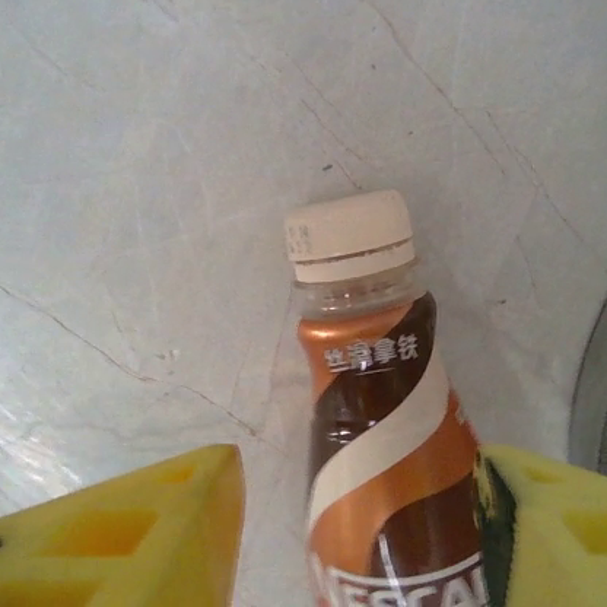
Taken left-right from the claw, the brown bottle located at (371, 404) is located 4 mm right.
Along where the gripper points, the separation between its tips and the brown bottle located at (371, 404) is 38 mm.
